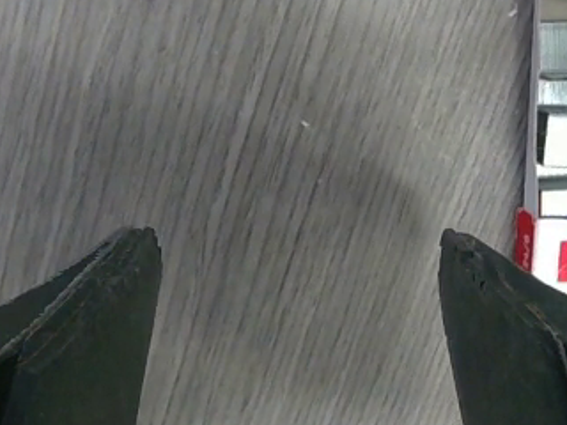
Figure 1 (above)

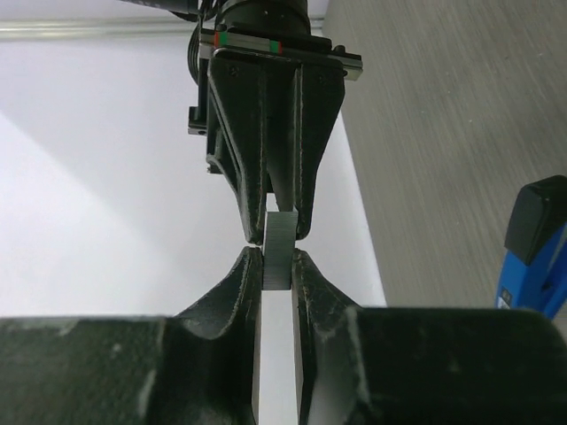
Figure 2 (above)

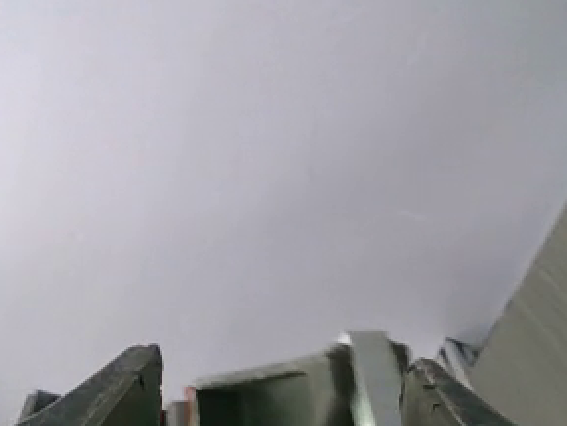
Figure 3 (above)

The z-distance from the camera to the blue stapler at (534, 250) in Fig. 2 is 245 mm.
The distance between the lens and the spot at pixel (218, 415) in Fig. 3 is 256 mm.
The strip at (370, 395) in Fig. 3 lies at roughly 192 mm from the camera.
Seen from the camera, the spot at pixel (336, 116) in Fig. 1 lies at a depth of 158 mm.
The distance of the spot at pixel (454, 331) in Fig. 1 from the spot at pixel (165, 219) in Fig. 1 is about 70 mm.
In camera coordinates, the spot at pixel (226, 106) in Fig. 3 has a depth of 726 mm.
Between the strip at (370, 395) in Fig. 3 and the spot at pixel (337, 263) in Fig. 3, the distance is 602 mm.
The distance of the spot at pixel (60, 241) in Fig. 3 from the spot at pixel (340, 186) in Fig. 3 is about 282 mm.
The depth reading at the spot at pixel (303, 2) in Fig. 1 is 150 mm.
